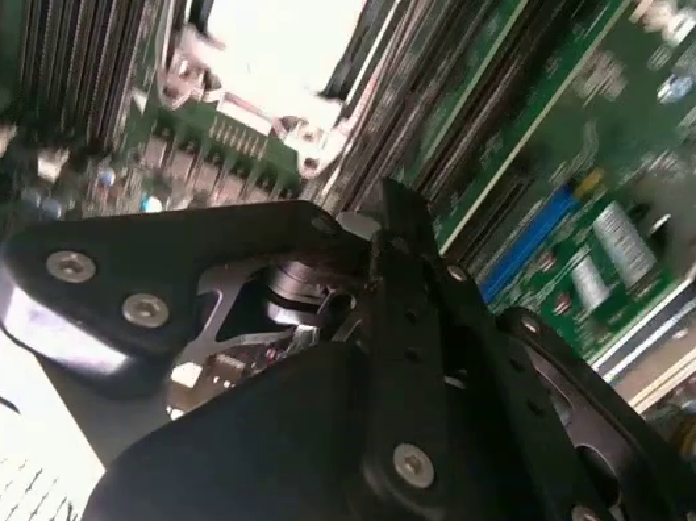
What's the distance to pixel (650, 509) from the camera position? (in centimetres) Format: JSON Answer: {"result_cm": 8.7}
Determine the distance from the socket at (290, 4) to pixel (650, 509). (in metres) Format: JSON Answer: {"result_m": 0.155}
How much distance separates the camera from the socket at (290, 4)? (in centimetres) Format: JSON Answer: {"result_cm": 15.7}
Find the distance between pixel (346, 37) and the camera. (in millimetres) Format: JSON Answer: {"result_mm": 161}
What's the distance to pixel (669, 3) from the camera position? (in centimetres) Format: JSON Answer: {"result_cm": 14.9}
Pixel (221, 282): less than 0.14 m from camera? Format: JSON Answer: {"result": true}
